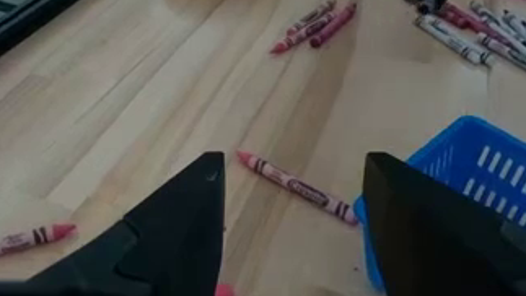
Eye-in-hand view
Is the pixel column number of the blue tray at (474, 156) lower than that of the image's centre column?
No
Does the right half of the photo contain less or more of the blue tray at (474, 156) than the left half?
More
